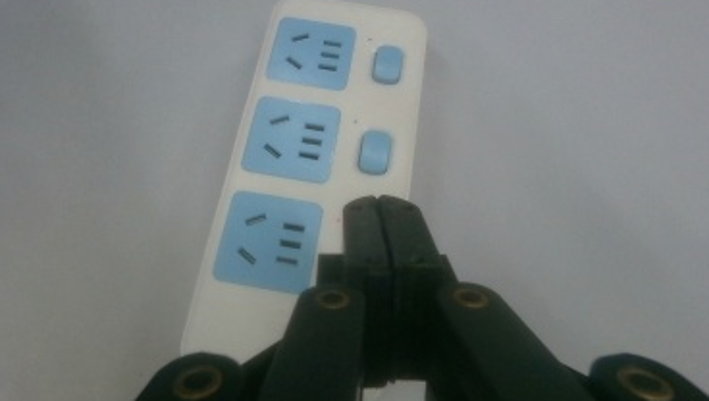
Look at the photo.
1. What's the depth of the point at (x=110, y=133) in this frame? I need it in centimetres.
19.1 centimetres
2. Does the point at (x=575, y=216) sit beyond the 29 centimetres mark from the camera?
No
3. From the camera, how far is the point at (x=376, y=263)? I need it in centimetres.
8.4 centimetres
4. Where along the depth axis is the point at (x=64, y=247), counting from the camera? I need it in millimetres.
172 millimetres
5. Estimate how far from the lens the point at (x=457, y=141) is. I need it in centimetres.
20.5 centimetres
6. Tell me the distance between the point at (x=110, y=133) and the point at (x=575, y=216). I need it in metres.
0.219 metres
